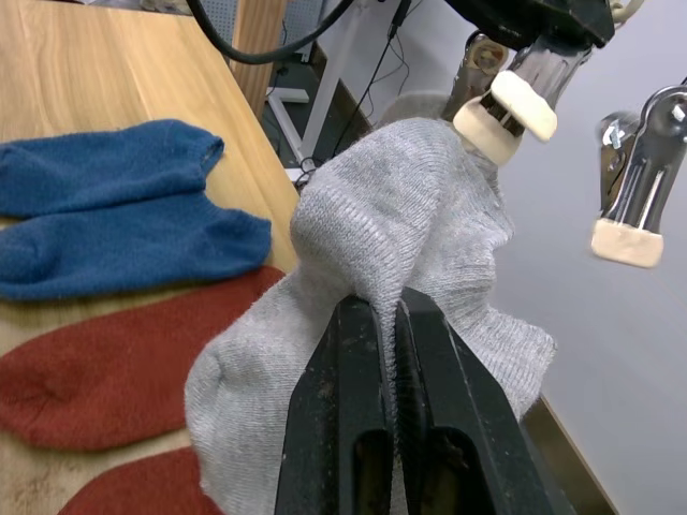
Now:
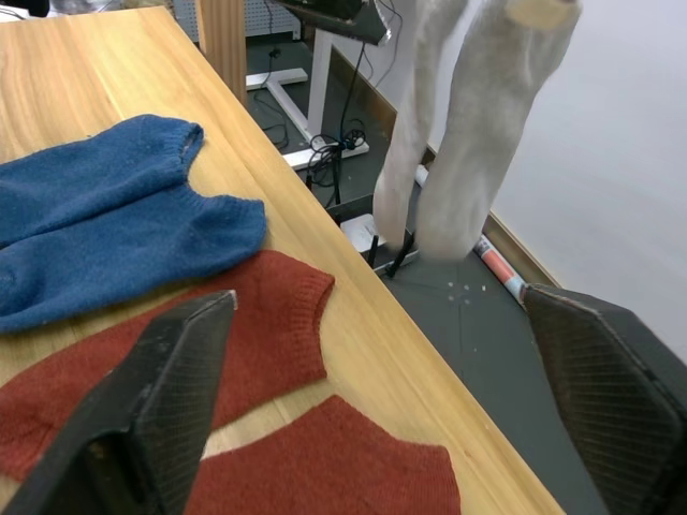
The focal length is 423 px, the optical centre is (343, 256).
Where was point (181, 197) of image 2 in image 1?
[197, 204]
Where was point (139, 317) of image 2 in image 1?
[145, 307]
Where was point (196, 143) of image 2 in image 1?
[216, 154]
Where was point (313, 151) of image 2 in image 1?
[302, 172]
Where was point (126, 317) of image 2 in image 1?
[131, 305]
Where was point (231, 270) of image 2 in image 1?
[234, 279]
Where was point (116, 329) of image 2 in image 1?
[123, 315]
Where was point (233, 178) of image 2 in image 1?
[245, 194]
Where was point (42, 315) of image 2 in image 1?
[56, 290]
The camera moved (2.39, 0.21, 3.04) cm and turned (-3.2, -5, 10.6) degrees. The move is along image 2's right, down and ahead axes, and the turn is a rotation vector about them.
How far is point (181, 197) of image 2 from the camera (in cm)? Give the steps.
Match in image 1: (197, 204)
Lens distortion: small
Corrected for the turn = (197, 204) rotated by (3.2, 5, -10.6) degrees = (227, 206)
Parallax in x = 227 - 181 = 46 px
Pixels from centre = 227 - 343 = -116 px
Depth = (focal length * move right - pixels from centre * move ahead) / parallax = (423 * 2.39 - (-116) * 3.04) / 46 = (1010.97 - (-352.64)) / 46 = 1363.61 / 46 = 29.6 cm
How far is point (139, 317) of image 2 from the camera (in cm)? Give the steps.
Match in image 1: (145, 307)
Lens distortion: small
Corrected for the turn = (145, 307) rotated by (3.2, 5, -10.6) degrees = (199, 313)
Parallax in x = 199 - 139 = 60 px
Pixels from centre = 199 - 343 = -144 px
Depth = (focal length * move right - pixels from centre * move ahead) / parallax = (423 * 2.39 - (-144) * 3.04) / 60 = (1010.97 - (-437.76)) / 60 = 1448.73 / 60 = 24.1 cm
